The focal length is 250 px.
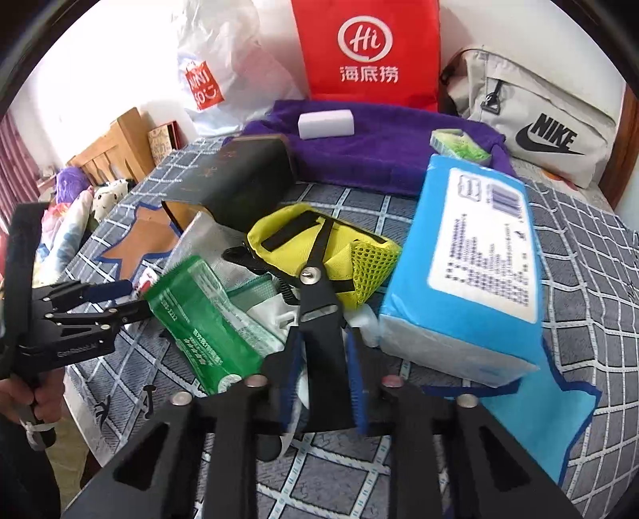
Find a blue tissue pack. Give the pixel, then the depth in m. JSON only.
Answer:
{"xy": [471, 272], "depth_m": 0.107}

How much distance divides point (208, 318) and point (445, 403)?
14.0 centimetres

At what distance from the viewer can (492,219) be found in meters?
0.125

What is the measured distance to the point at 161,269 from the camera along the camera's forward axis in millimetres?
213

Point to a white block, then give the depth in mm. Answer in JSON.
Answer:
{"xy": [326, 123], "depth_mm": 307}

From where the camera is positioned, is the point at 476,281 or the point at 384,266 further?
the point at 384,266

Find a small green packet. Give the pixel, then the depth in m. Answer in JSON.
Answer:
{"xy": [459, 145], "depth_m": 0.246}

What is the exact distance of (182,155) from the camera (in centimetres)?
38.5

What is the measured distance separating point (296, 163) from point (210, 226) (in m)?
0.121

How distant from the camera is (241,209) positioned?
0.635ft

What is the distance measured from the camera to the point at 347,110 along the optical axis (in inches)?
12.64

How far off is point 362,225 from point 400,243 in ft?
0.124

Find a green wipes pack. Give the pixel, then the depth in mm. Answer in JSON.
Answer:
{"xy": [208, 319], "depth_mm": 144}

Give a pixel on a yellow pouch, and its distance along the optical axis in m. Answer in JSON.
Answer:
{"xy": [295, 244], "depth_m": 0.176}

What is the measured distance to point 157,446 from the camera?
45mm

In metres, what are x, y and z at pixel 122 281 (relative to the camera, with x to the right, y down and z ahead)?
(-0.211, 0.010, 0.192)

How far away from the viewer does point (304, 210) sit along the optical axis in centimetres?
19.7

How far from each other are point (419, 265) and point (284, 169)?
178 millimetres

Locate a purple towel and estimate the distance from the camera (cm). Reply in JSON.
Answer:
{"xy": [380, 144], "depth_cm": 29.7}

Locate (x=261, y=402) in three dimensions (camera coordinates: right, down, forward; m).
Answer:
(-0.021, 0.043, 0.071)

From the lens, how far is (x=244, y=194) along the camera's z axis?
193mm

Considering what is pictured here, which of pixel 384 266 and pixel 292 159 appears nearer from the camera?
pixel 384 266

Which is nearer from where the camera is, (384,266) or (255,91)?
(384,266)
